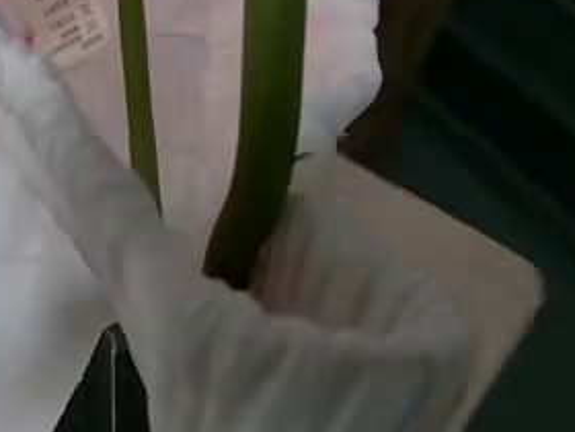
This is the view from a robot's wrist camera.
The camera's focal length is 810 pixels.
1. what depth is the point at (105, 350) at
73 mm
2. Give me the depth of the point at (395, 416).
69 mm
3. Find the distance between the point at (276, 167) and the point at (329, 414).
22 mm
4. What's the distance to the point at (276, 167) from the camera position?
72 mm
5. Depth reading at the point at (331, 303)?
77 mm
6. Say the depth of the point at (329, 414).
67 mm
